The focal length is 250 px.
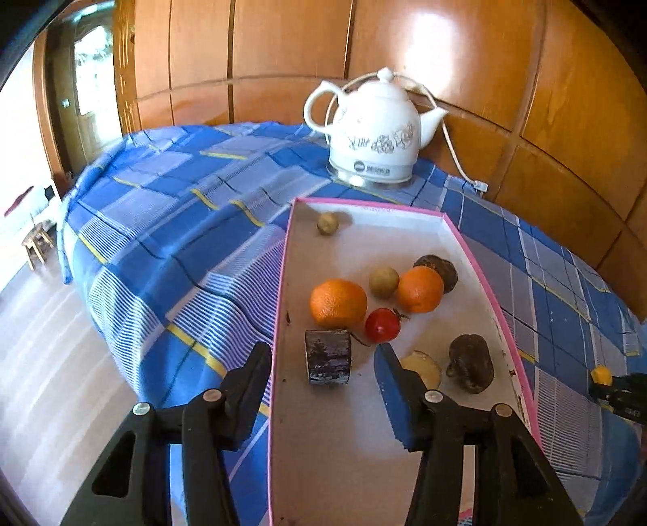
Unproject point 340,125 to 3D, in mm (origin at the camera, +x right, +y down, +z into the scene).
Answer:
(29, -240, 327)

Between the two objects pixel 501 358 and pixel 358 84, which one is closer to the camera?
pixel 501 358

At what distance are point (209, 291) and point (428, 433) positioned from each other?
20.1 cm

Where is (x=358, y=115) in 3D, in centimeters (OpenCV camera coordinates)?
(5.4, -24.3, 30.1)

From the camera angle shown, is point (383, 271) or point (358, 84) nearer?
point (383, 271)

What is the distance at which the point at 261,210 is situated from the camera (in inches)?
11.54

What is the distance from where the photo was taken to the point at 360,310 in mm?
172

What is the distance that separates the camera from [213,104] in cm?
61.7

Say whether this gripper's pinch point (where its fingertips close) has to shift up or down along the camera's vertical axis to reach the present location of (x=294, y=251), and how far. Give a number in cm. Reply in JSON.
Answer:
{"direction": "up", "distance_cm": 6.4}

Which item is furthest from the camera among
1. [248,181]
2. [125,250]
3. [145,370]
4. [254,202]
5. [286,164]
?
[286,164]

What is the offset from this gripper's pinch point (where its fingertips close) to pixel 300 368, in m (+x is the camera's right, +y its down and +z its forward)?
(-0.015, 0.026, 0.037)

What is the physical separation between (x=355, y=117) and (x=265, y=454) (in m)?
0.403

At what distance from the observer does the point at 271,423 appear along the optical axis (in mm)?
115

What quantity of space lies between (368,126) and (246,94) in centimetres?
50.3

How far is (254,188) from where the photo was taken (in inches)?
12.48

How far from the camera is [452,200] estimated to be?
0.377 metres

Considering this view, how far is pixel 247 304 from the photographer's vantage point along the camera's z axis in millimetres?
190

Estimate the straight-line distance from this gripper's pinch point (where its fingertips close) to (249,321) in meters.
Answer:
0.078

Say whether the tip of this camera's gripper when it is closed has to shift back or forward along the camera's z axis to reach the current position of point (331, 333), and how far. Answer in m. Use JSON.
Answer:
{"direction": "forward", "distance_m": 0.019}

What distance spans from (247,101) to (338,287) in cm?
70.7

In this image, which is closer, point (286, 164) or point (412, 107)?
point (412, 107)

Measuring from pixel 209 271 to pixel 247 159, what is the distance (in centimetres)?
25.4

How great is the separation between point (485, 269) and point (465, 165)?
1.008 ft

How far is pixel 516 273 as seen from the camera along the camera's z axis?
270 millimetres

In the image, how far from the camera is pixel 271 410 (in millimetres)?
119

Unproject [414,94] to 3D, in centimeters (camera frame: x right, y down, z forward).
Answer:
(19.5, -39.5, 38.4)

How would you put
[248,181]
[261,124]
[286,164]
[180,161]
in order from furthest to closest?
[261,124] → [180,161] → [286,164] → [248,181]
